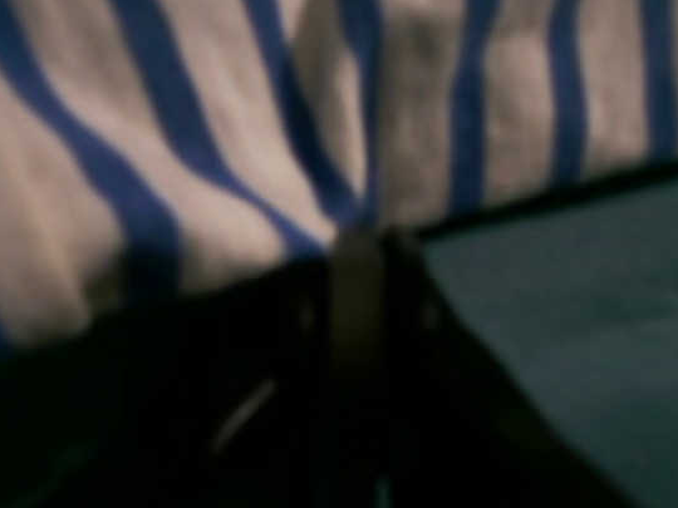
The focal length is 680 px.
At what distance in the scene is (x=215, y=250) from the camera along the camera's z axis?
95 millimetres

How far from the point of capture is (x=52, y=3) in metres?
0.09

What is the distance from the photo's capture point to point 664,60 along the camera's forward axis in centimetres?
11.8

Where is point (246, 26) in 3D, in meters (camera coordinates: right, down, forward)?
(-0.013, -0.032, 0.101)

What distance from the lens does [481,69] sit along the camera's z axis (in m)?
0.11

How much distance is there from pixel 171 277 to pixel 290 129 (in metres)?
0.03

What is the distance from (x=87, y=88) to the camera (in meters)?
0.10

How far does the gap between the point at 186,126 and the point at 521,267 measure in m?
0.06

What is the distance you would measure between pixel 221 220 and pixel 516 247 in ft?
0.18

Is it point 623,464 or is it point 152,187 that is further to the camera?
point 623,464

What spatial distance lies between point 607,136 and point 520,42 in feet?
0.07

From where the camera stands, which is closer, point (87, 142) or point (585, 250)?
point (87, 142)

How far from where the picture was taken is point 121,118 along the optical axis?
3.79 inches

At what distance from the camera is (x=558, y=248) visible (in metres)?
0.13

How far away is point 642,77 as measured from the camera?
4.63 inches

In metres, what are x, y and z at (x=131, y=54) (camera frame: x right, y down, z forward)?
(-0.028, -0.026, 0.096)

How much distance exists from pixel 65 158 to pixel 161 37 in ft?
0.07

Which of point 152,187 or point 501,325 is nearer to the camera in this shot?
point 152,187

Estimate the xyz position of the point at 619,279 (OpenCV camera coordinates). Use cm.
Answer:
(5.4, 0.5, 13.1)

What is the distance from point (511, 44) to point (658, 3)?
0.03 metres

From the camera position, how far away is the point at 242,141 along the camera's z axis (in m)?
0.10
